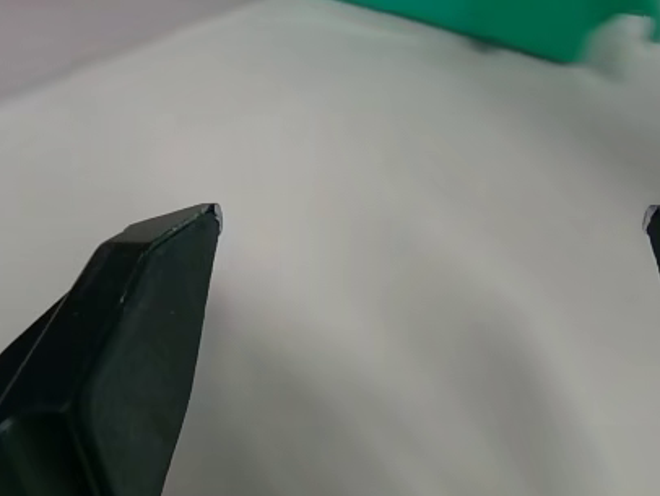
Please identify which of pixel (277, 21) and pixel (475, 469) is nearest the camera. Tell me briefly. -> Pixel (475, 469) is nearer the lens.
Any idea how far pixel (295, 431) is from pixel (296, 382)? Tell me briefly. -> roughly 0.5 inches
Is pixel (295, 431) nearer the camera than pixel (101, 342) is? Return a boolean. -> False
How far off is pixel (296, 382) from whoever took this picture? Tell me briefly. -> About 5.8 inches from the camera.
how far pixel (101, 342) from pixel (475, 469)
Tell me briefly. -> Around 3.8 inches.
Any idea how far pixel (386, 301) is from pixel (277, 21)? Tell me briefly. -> Straight line: 5.2 inches.
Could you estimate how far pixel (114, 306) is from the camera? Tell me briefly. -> 2.8 inches from the camera.
